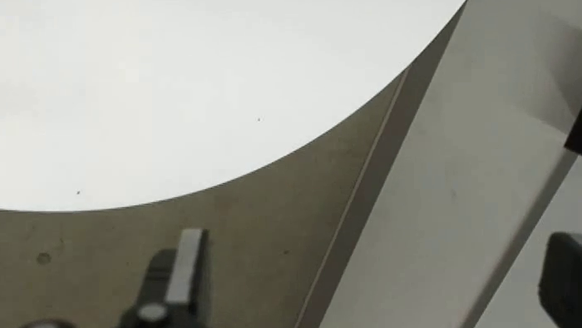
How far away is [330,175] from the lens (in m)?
1.835

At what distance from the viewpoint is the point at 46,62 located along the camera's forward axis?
0.517 meters

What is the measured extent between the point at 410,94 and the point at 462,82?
0.550 ft

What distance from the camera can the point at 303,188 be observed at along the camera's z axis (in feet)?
5.928

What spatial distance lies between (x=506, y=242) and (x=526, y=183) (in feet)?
0.472

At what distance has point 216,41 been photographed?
58.6cm

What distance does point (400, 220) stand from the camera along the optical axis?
1.700m

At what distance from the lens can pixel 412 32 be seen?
70.3 cm

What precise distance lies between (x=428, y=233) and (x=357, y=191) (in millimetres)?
293

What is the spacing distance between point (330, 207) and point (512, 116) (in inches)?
26.21

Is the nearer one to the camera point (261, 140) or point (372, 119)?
point (261, 140)

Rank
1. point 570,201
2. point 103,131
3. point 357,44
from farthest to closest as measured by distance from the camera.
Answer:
point 570,201
point 357,44
point 103,131

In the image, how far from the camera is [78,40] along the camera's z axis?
0.521 metres

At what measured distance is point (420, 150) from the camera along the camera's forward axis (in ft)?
5.395

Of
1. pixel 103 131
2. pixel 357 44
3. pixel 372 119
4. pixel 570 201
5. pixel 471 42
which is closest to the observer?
pixel 103 131

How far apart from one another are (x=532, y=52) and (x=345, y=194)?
719mm

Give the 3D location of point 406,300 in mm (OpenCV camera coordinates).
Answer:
(313, 375, 1673)

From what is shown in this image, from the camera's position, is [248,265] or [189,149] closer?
[189,149]

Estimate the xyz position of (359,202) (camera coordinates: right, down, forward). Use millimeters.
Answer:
(203, 116, 1825)

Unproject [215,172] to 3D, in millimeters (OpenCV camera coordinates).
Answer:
(-84, 10, 673)

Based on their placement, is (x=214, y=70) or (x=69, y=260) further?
(x=69, y=260)

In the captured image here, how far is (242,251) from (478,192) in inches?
28.02

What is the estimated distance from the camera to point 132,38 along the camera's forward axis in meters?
0.544
